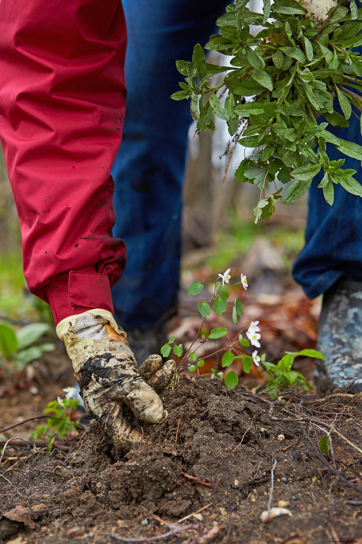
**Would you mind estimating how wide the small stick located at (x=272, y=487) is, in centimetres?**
0.3

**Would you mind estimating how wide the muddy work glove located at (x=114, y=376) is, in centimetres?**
12.3

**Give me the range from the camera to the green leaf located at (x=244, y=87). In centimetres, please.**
86.4

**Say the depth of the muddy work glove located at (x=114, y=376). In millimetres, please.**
850

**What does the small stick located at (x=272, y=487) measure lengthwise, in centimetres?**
6.6

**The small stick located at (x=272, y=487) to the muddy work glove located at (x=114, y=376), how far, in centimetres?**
26.1

